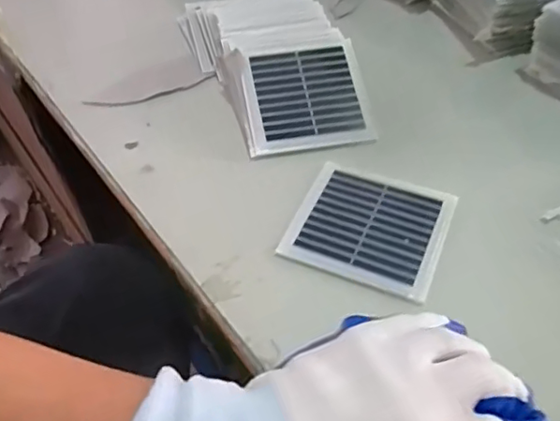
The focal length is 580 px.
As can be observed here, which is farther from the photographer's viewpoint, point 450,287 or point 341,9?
point 341,9

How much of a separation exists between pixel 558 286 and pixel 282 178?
0.189 meters

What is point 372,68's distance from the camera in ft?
1.824

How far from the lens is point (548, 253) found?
0.375m

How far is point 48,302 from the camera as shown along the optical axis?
362 mm

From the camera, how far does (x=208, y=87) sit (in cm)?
49.6

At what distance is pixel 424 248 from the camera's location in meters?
0.371

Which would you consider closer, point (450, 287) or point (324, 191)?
point (450, 287)

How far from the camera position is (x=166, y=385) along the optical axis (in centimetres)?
24.5

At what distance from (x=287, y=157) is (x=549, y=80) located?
231 millimetres

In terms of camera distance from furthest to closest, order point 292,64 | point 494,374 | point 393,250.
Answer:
point 292,64 → point 393,250 → point 494,374

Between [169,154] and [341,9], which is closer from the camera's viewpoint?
[169,154]

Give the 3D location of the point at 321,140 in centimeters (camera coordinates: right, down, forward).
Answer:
(3.2, -5.4, 44.2)

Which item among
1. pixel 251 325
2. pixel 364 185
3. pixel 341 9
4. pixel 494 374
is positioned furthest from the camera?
pixel 341 9

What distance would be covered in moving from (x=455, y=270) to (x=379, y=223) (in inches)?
2.18

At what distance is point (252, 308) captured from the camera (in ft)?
1.129

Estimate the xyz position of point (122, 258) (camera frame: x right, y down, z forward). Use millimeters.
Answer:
(-107, 32, 389)

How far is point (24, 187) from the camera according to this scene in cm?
147.8

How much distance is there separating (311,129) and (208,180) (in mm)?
89

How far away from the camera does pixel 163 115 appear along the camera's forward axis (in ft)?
1.543

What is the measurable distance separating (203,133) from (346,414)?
10.99 inches

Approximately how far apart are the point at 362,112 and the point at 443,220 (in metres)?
0.114

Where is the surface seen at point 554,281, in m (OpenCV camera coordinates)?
(0.166, 0.043, 0.360)
